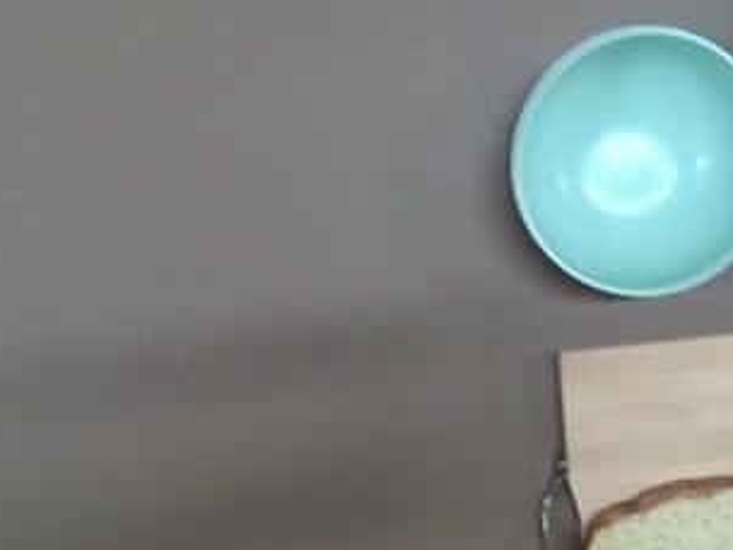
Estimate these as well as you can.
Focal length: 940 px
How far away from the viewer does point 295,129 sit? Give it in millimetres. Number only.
543
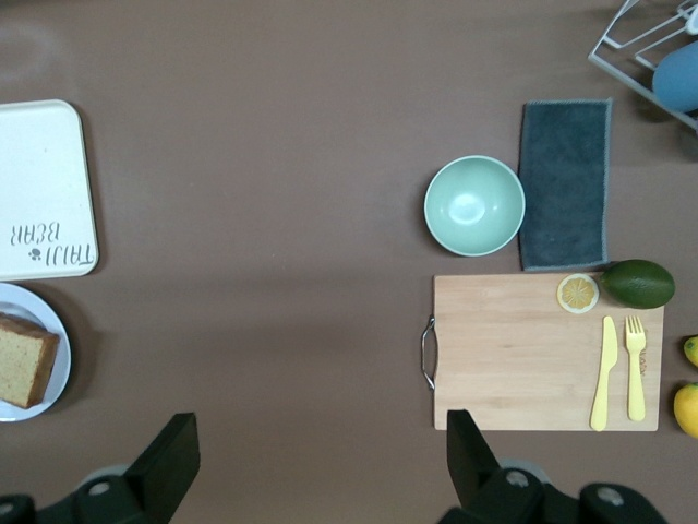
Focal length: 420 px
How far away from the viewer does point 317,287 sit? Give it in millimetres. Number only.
639
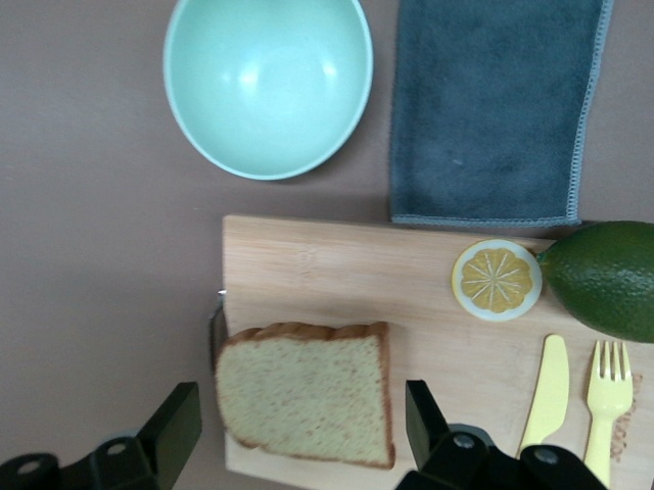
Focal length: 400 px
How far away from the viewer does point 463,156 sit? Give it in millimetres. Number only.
267
